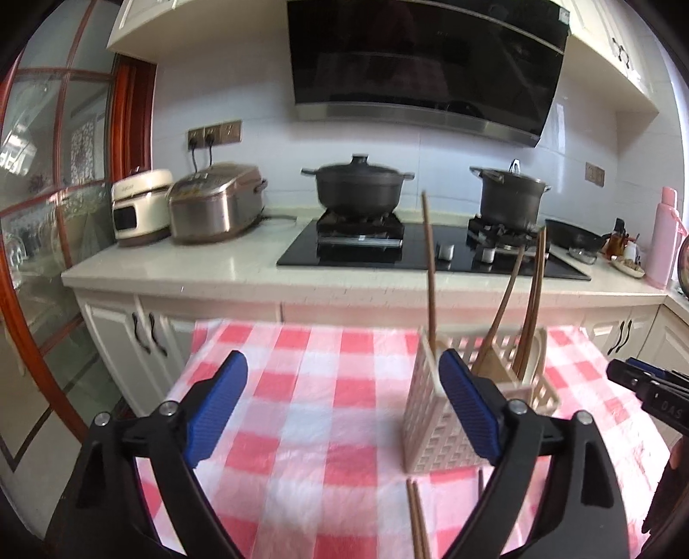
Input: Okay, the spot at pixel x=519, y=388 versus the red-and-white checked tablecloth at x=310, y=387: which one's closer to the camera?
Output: spot at pixel x=519, y=388
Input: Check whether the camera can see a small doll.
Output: Nope
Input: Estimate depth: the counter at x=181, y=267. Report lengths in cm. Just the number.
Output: 52.1
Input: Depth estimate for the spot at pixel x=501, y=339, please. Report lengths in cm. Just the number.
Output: 23.2
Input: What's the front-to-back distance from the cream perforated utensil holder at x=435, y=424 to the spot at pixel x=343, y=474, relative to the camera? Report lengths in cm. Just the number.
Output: 5.3
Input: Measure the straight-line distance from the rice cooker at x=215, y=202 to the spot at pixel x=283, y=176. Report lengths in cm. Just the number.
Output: 38.8
